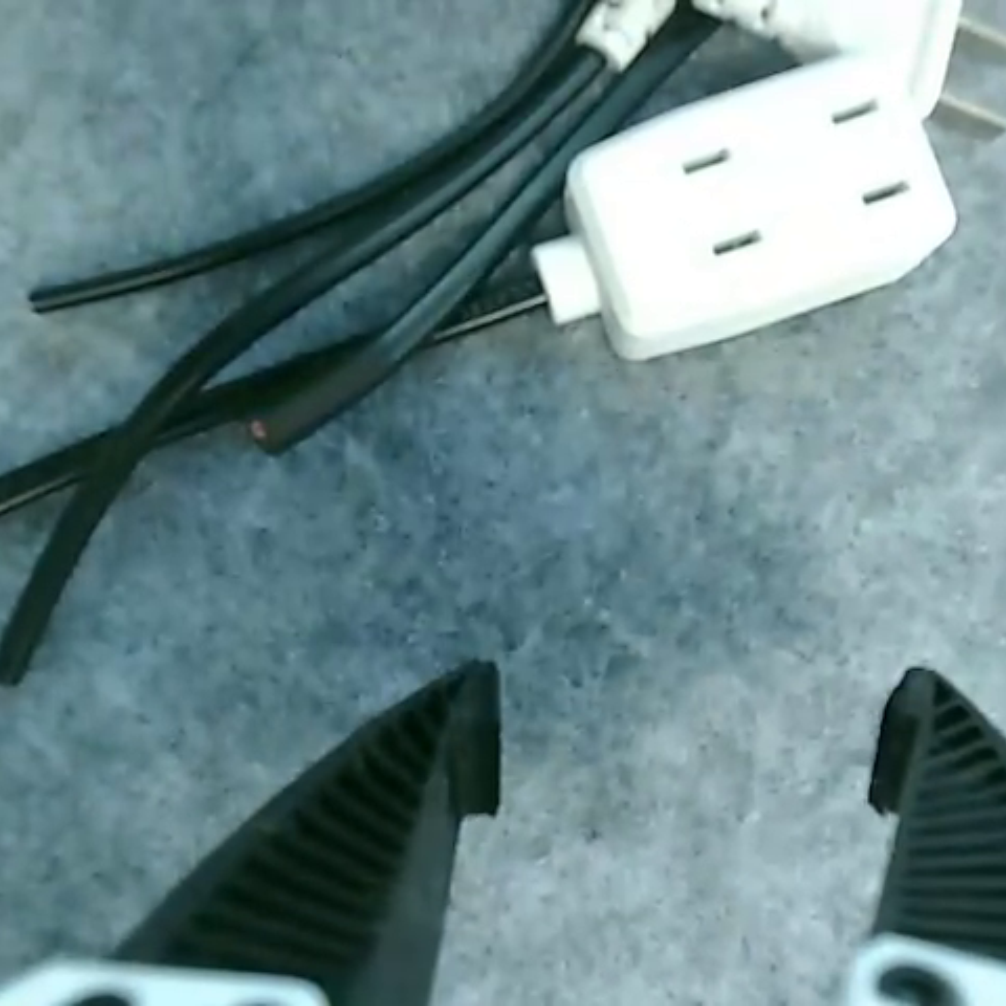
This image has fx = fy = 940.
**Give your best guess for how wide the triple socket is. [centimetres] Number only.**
3.3

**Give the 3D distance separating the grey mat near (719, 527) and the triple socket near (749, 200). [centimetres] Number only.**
4.8

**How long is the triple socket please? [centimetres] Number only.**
5.7

